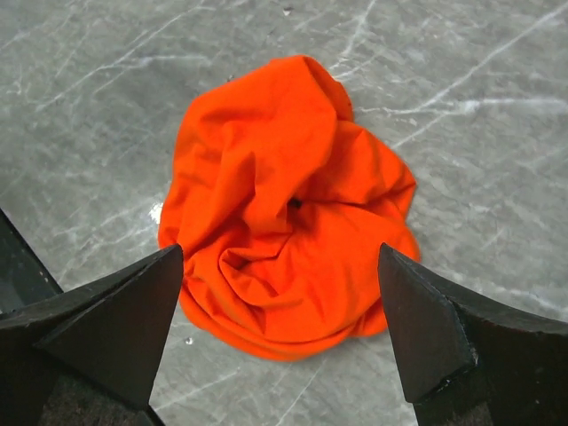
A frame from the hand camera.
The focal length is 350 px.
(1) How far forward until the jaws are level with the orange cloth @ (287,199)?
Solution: 9.8 cm
